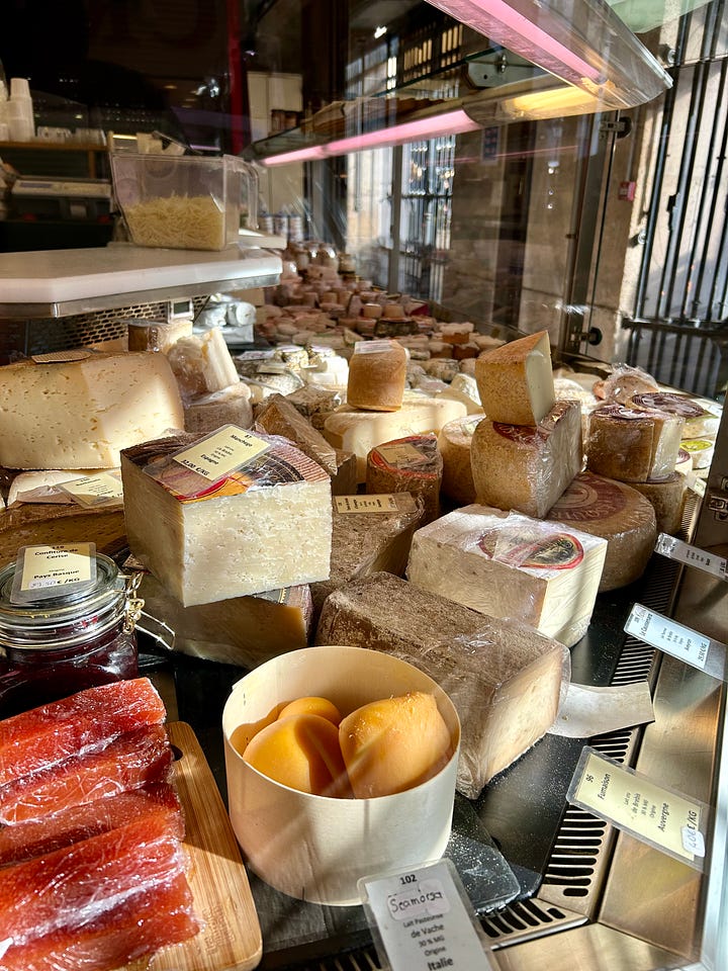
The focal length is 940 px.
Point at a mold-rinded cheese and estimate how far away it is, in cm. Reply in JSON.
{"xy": [460, 663], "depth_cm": 77.5}
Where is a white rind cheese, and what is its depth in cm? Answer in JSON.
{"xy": [231, 524], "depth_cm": 82.0}
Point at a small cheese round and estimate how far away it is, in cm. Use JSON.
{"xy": [611, 524], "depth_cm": 100.7}
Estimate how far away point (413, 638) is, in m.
0.807
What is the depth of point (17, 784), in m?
0.676
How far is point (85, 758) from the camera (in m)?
0.698
